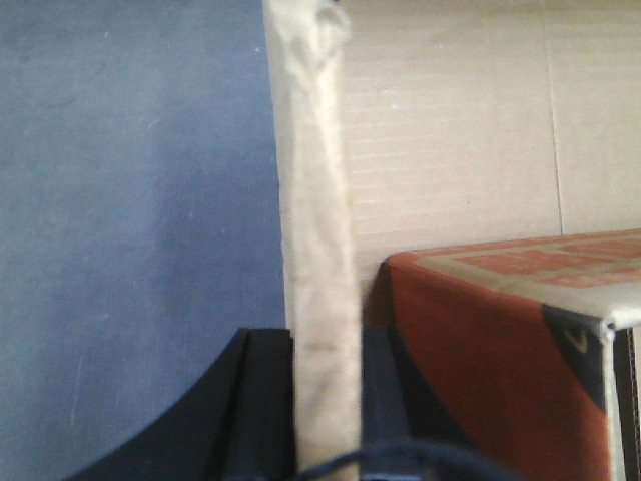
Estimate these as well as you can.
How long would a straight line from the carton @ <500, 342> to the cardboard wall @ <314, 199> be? 4.2 inches
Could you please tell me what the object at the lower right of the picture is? A reddish-orange and white carton
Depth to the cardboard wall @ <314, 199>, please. 3.0 inches
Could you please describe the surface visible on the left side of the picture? It is a plain blue-grey surface with a few faint marks.
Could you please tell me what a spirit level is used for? A spirit level is used to check whether a surface is perfectly horizontal or vertical.
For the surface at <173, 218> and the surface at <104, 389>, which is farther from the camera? The surface at <173, 218>
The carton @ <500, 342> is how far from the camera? 6.1 inches
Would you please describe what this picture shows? A close-up view looks down over the edge of a cardboard box with a reddish-orange and white carton inside it, with dark gripper parts at the bottom and a blue-grey surface on the left.
